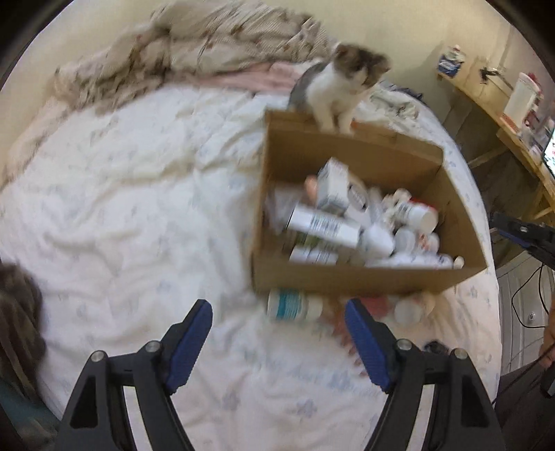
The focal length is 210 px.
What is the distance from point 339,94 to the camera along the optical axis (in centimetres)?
27.6

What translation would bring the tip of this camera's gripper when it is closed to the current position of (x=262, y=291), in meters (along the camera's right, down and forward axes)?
(-0.015, 0.026, 0.094)

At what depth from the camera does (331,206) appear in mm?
231

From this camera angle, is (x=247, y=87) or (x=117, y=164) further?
(x=247, y=87)

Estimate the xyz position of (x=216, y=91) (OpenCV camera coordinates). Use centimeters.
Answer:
(-16.3, -38.9, 46.5)

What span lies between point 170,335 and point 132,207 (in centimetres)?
27.7

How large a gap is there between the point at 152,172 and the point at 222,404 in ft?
1.153

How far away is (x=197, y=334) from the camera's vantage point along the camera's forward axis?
89 mm

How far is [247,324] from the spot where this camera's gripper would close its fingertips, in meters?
0.109

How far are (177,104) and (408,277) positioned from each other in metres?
0.602

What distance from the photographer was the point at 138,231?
0.838 ft

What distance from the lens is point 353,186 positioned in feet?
0.924

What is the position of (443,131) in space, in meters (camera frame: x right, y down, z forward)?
(0.538, -0.332, 0.464)

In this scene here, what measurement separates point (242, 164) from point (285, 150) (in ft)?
0.283

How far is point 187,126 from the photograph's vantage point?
37.7cm

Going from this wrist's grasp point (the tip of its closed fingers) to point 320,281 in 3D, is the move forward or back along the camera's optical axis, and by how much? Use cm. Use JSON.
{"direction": "forward", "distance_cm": 6.3}

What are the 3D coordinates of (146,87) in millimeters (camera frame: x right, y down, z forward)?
(-448, -507, 496)

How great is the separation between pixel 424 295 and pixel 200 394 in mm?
283

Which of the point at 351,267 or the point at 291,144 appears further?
the point at 291,144

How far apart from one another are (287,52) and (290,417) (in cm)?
81.9

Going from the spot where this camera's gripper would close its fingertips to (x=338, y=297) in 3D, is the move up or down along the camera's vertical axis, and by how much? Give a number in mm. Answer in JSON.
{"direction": "down", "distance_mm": 37}

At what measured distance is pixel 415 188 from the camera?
0.989 feet

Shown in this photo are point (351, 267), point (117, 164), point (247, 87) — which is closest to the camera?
point (351, 267)

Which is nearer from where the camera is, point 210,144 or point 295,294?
point 295,294

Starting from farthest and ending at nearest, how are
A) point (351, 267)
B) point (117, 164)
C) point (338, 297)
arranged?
point (117, 164) → point (338, 297) → point (351, 267)

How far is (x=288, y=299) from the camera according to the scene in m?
0.208

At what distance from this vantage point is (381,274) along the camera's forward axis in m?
0.178
